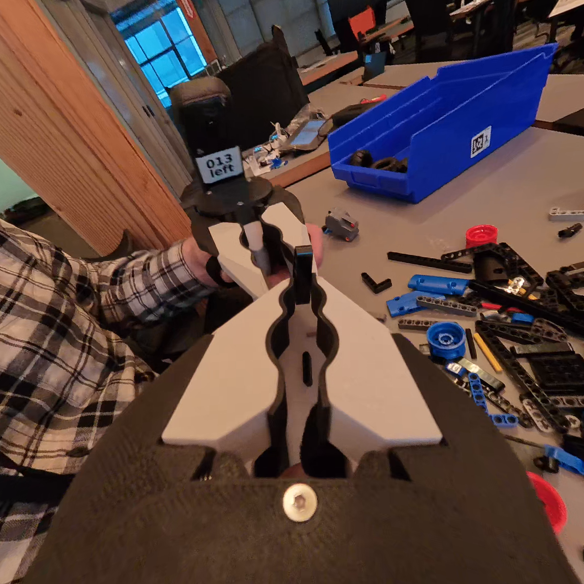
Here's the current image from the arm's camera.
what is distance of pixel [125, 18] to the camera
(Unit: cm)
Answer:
About 491.4 centimeters
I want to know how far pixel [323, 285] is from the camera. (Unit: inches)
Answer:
About 4.8 inches
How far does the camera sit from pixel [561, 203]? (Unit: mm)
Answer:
About 322 millimeters
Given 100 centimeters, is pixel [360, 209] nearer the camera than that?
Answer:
Yep
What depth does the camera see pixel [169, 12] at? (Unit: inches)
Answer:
About 198.6 inches
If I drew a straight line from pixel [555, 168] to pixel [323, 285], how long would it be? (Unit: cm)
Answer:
About 45.0 centimeters
